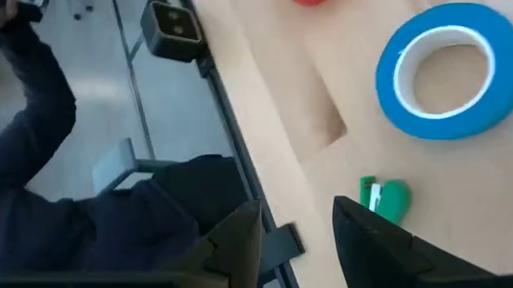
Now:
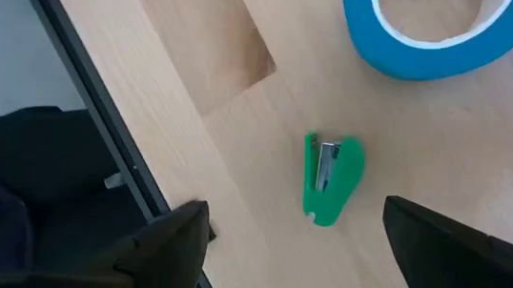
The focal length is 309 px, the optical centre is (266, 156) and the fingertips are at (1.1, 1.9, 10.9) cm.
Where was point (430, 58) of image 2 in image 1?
[437, 125]
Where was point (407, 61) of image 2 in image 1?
[423, 128]
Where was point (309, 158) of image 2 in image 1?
[363, 195]
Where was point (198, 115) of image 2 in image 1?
[297, 162]
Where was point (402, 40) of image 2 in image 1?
[417, 114]
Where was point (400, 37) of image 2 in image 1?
[415, 112]
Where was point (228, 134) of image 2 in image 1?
[316, 176]
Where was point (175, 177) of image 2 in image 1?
[282, 206]
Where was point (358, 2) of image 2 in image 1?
[386, 92]
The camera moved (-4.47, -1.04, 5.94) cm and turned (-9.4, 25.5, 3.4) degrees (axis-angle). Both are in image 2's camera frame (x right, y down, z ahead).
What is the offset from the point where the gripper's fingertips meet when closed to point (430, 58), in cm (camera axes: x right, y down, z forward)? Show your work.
Same point in image 1: (437, 125)
Lens distortion: small
Corrected for the turn = (437, 125) rotated by (9.4, -25.5, -3.4) degrees = (284, 74)
Disparity in x = 284 - 430 = -146 px
Pixels from centre = 284 - 266 = 18 px
Depth = (focal length · move right - pixels from centre · move ahead) / disparity = (309 · (-4.47) - 18 · 5.94) / (-146) = (-1381.23 - 106.92) / (-146) = -1488.15 / (-146) = 10.2 cm
Right of the camera = (x - centre x) · depth / focal length = (430 - 266) · 10.2 / 309 = 5.4 cm
Down from the camera = (y - centre y) · depth / focal length = (58 - 156) · 10.2 / 309 = -3.2 cm
Offset = (right, down, depth) - fingertips = (5.4, -3.2, 10.2) - (1.1, 1.9, 10.9) = (4.3, -5.1, -0.7) cm
Is that point where the fingertips would close? no
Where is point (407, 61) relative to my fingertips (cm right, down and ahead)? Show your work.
Same point in image 1: (423, 128)
Lens distortion: small
Corrected for the turn = (423, 128) rotated by (9.4, -25.5, -3.4) degrees = (272, 76)
Disparity in x = 272 - 407 = -135 px
Pixels from centre = 272 - 266 = 6 px
Depth = (focal length · move right - pixels from centre · move ahead) / disparity = (309 · (-4.47) - 6 · 5.94) / (-135) = (-1381.23 - 35.64) / (-135) = -1416.87 / (-135) = 10.5 cm
Right of the camera = (x - centre x) · depth / focal length = (407 - 266) · 10.5 / 309 = 4.8 cm
Down from the camera = (y - centre y) · depth / focal length = (61 - 156) · 10.5 / 309 = -3.2 cm
Offset = (right, down, depth) - fingertips = (4.8, -3.2, 10.5) - (1.1, 1.9, 10.9) = (3.7, -5.1, -0.4) cm
Is that point where the fingertips would close? no
